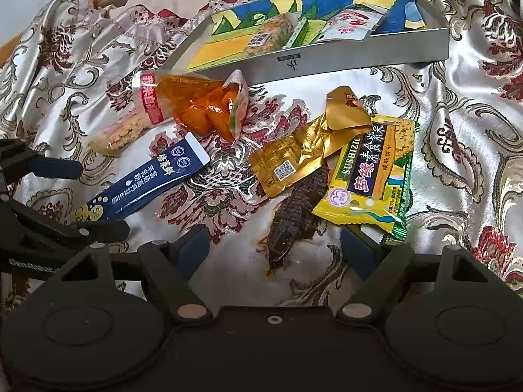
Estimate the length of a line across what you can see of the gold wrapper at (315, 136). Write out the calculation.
Actual size ≈ 9.6 cm
Edges: (258, 178), (361, 103)
Size in the image = √((361 − 258)² + (178 − 103)²) = 127 px
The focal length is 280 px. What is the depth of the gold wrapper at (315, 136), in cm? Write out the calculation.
Depth = focal length × actual size ÷ size in the image = 280 × 9.6 ÷ 127 = 21.2 cm
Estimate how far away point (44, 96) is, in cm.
39.1
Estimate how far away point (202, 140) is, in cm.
25.9
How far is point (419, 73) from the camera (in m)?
0.243
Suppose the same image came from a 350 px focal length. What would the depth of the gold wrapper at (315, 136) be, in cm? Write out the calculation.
Depth = focal length × actual size ÷ size in the image = 350 × 9.6 ÷ 127 = 26.5 cm
